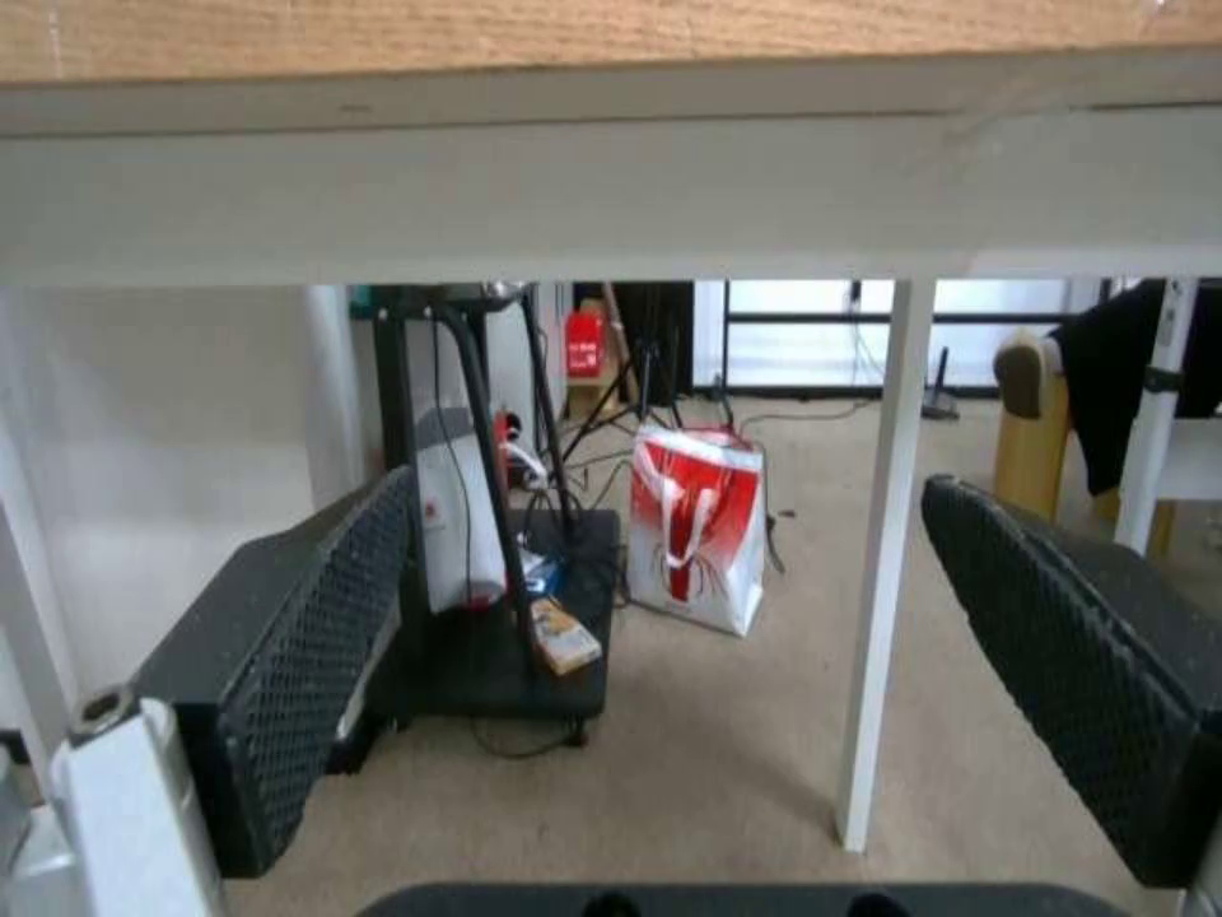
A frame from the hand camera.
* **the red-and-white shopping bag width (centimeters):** 30
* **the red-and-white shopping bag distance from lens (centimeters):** 132
